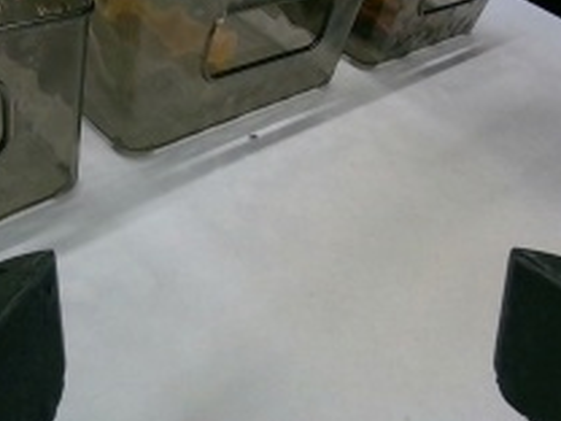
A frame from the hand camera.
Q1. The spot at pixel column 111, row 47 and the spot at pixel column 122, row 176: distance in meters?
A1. 0.052

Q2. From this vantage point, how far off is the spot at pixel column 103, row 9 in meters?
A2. 0.219

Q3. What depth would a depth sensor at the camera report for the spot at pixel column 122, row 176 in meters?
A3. 0.243

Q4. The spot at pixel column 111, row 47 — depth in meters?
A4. 0.225

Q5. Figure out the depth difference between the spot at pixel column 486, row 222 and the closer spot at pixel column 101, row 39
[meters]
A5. 0.065

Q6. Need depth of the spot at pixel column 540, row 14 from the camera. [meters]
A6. 0.547

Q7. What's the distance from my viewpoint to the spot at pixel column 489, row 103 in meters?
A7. 0.391

